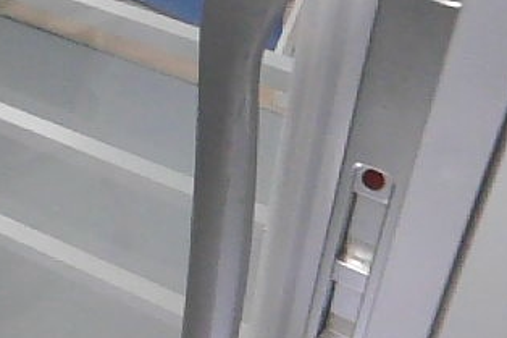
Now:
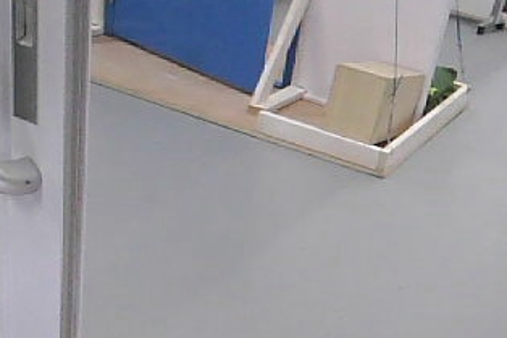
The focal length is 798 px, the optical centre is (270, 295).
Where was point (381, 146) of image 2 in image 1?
hidden
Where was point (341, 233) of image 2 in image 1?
hidden
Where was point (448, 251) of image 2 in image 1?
[484, 248]
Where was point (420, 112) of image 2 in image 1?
hidden
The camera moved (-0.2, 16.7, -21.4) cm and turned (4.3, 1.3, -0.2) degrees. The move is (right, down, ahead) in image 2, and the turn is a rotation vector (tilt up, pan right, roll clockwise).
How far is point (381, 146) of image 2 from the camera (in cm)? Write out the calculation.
Match in image 1: hidden, so can't triangulate
Depth: about 292.0 cm
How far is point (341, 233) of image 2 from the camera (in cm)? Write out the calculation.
Match in image 1: hidden, so can't triangulate
Depth: about 239.8 cm
